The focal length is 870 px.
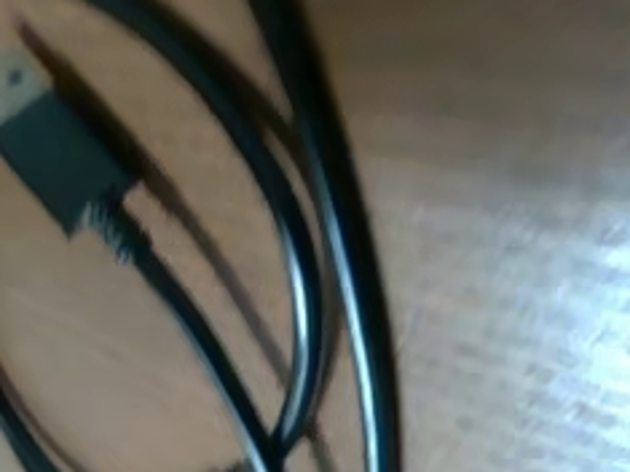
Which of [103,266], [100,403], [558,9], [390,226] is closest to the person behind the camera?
[558,9]

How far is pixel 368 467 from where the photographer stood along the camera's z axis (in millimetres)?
114

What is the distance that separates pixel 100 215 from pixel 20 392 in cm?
8.2

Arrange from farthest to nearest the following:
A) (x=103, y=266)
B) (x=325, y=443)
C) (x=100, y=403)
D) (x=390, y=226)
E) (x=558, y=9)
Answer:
(x=100, y=403) → (x=103, y=266) → (x=325, y=443) → (x=390, y=226) → (x=558, y=9)

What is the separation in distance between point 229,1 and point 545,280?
0.047 m

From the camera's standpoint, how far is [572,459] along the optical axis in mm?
95

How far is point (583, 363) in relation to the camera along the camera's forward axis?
89 mm

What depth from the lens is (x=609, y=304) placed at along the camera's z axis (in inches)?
3.32

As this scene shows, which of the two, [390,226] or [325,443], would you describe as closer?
[390,226]

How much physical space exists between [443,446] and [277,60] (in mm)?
51

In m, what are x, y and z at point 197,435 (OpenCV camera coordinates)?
(-0.020, 0.034, 0.147)

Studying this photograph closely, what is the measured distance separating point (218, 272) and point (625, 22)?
0.067 meters

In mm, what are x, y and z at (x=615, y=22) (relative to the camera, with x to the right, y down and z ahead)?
(24, -17, 73)

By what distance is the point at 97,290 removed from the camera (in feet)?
0.486

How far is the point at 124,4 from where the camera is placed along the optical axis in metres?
0.110

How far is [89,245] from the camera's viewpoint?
144 millimetres

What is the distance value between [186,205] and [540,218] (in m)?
0.053

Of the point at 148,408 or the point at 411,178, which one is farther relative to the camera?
the point at 148,408

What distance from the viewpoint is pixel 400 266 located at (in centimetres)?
10.0

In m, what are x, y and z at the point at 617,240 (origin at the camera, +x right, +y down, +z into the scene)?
(0.027, 0.000, 0.081)

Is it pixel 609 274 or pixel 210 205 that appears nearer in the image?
pixel 609 274

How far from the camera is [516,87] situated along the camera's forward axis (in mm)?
81

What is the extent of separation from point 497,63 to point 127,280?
79mm
